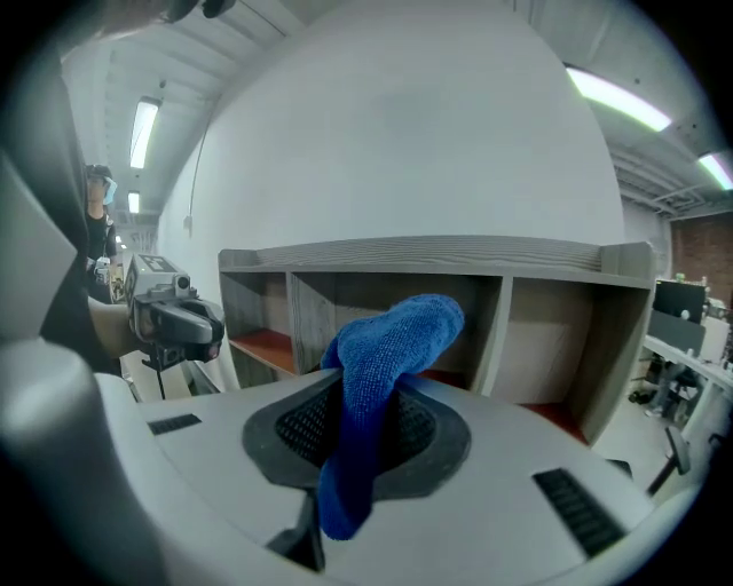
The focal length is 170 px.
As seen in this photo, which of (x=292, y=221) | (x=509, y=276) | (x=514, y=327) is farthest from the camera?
(x=292, y=221)

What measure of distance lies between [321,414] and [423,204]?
1.135ft

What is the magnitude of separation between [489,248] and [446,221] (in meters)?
0.092

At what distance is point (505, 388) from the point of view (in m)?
0.260

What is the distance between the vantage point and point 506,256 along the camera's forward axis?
0.782 ft

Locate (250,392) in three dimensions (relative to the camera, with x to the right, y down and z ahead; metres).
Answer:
(-0.053, 0.047, 0.063)

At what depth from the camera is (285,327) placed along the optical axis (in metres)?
0.490

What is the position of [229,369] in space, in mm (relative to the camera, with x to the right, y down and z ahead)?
(-779, 464, 788)

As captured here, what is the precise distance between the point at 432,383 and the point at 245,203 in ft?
2.580

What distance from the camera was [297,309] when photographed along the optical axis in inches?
11.70

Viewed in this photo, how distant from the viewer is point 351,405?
0.287 ft

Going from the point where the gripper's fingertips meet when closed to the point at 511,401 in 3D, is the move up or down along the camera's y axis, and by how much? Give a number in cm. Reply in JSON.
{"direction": "down", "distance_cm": 18.1}

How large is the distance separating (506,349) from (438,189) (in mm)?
327

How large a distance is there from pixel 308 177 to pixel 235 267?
300 mm

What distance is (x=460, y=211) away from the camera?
27.4 centimetres

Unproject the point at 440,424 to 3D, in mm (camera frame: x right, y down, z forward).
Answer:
(28, 50, 51)

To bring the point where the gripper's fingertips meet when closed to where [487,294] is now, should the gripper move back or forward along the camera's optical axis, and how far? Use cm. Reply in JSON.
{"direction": "forward", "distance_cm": 10.6}

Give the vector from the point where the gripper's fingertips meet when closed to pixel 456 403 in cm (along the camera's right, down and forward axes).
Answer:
(4.5, -0.5, -4.7)

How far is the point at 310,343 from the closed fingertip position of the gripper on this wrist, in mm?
257

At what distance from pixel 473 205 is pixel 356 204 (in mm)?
237

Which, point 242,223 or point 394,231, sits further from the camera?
point 242,223

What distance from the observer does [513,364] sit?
0.830 ft

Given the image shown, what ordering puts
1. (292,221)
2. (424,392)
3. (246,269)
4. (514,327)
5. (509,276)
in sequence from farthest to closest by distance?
(292,221) → (246,269) → (514,327) → (509,276) → (424,392)

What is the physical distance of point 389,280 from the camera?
342 millimetres

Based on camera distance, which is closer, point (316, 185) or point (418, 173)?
point (418, 173)

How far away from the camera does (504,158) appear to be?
0.220 metres

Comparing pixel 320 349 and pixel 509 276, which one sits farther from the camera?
pixel 320 349
